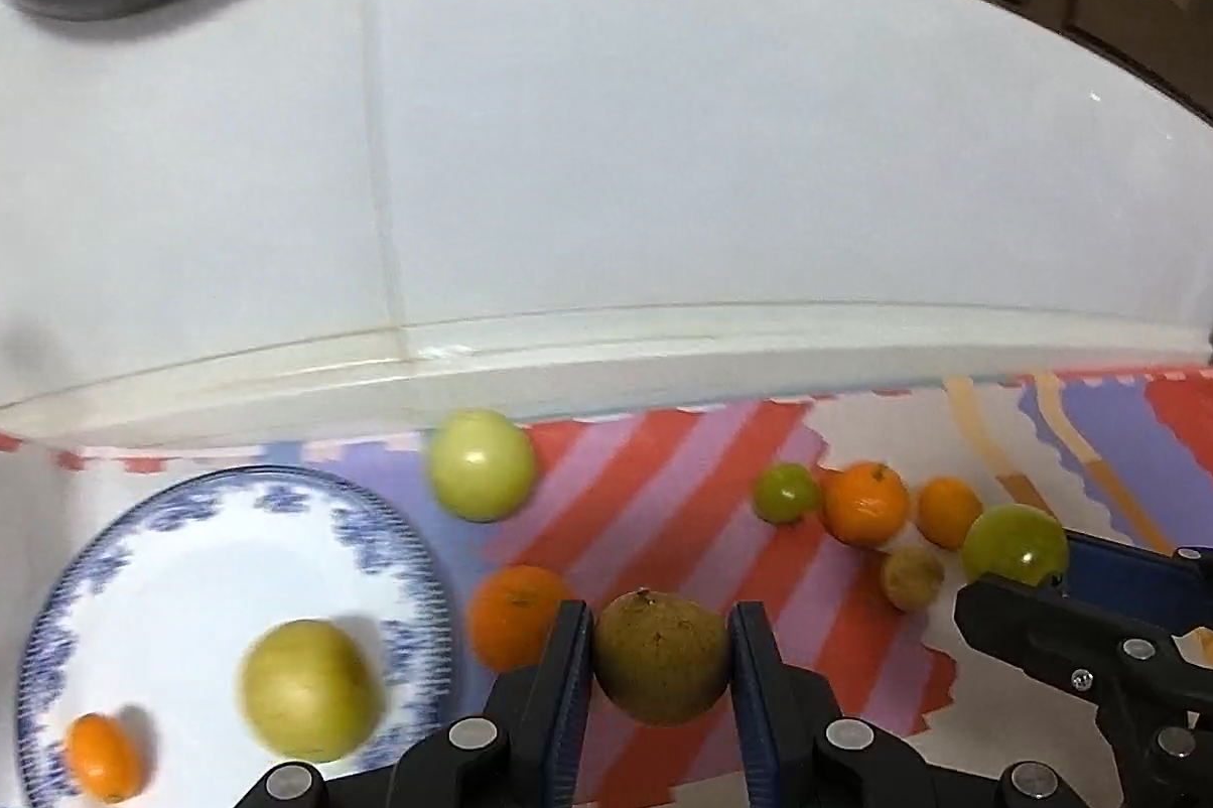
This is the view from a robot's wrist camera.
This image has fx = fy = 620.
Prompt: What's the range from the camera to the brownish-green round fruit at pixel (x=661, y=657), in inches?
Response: Around 4.1 in

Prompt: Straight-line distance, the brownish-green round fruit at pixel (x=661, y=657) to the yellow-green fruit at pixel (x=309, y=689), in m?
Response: Around 0.123 m

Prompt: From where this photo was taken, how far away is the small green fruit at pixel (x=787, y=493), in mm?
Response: Around 270 mm

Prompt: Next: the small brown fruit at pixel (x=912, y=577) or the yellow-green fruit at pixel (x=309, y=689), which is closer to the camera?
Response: The yellow-green fruit

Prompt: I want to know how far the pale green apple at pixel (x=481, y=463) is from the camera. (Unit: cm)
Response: Around 24.7 cm

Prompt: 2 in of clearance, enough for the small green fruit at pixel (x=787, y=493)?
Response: Yes

